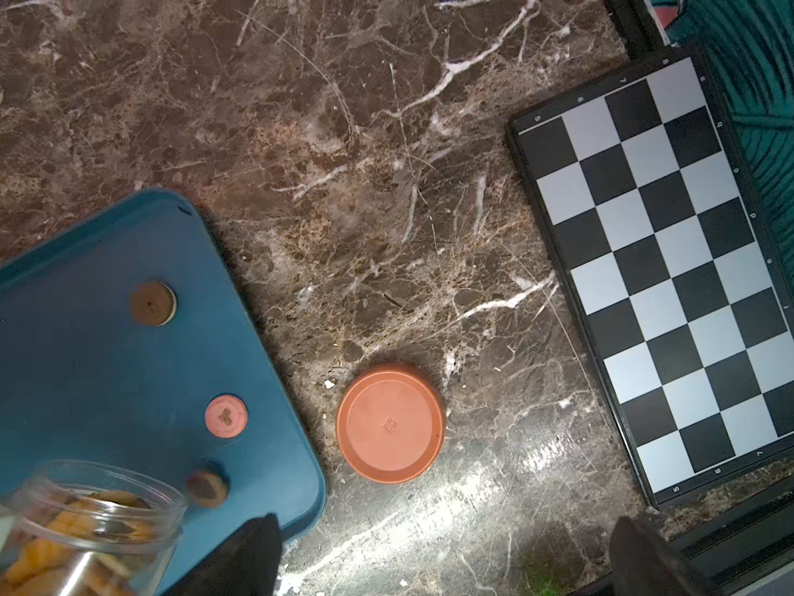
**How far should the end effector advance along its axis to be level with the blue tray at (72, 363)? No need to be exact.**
Approximately 173 mm.

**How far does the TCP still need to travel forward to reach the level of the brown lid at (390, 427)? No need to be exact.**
Approximately 145 mm.

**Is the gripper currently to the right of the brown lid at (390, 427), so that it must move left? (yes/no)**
Yes.

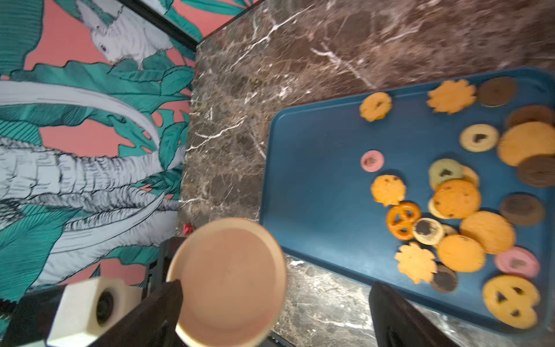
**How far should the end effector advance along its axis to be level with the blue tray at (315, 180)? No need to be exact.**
Approximately 254 mm.

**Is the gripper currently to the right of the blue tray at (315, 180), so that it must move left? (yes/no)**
No.

